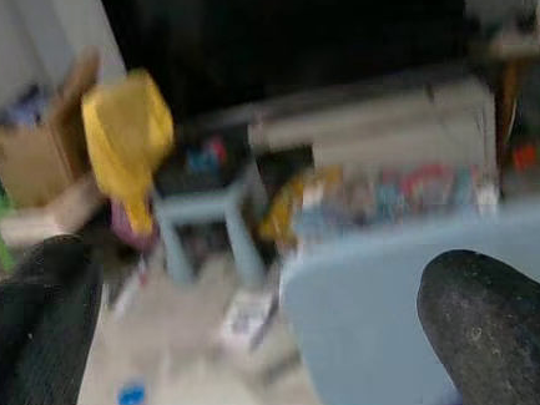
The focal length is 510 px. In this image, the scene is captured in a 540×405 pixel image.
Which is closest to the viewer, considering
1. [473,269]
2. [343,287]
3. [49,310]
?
[49,310]

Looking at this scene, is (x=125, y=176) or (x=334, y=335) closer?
(x=334, y=335)

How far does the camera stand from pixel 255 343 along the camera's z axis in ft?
3.967

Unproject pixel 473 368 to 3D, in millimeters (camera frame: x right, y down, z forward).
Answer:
(33, 27, 84)

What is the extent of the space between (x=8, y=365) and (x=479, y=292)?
0.072m

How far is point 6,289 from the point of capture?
0.071 metres

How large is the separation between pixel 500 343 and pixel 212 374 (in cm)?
115.2

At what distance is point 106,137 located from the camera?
4.187 ft

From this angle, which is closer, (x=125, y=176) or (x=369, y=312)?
(x=369, y=312)

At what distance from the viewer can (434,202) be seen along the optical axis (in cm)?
128.5

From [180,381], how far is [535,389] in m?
1.182

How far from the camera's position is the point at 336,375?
45.9 cm

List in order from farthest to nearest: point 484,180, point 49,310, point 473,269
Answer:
1. point 484,180
2. point 473,269
3. point 49,310

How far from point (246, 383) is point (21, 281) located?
110.3 cm

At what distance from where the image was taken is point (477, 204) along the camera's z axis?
38.72 inches

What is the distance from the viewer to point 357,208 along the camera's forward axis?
126.6 cm

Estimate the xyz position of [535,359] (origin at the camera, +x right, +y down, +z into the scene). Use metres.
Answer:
(0.035, 0.021, 0.070)

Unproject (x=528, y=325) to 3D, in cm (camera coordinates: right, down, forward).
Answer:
(3.6, 1.7, 7.4)

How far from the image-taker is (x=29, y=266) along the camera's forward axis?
82 mm

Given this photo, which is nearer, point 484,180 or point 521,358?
point 521,358

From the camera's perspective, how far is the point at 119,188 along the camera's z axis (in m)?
1.320

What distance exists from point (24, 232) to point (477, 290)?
1429mm
